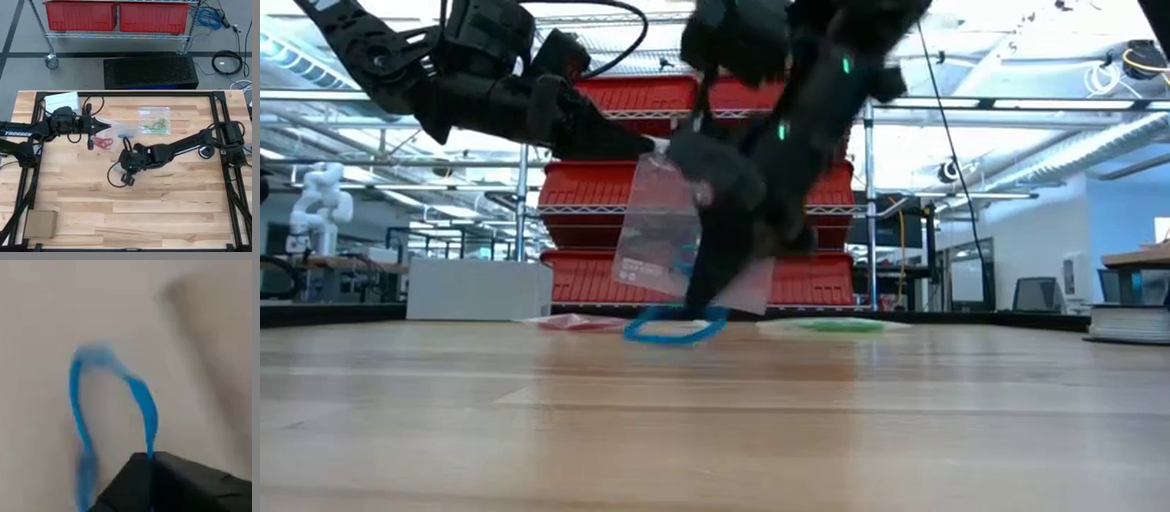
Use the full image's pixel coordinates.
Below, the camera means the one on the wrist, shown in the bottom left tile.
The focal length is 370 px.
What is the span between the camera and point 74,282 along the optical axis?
14.5cm

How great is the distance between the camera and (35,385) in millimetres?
136

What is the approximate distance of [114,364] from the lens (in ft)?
0.442

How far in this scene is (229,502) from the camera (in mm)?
63

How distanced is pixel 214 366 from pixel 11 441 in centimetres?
7.8

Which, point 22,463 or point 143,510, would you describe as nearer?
point 143,510

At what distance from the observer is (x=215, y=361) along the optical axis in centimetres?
13.1

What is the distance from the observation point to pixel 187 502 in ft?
0.242

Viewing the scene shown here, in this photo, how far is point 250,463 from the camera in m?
0.121

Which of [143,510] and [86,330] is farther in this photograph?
[86,330]

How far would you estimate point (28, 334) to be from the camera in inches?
5.59

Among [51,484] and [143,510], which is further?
[51,484]

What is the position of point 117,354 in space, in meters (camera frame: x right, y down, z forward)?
(-0.003, -0.011, 0.135)

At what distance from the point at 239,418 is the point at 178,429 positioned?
0.021 metres

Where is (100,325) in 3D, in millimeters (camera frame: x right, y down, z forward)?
(-10, -23, 139)

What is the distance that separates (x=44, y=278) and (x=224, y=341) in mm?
75

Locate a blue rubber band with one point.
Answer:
[109,407]

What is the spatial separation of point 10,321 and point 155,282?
0.059m
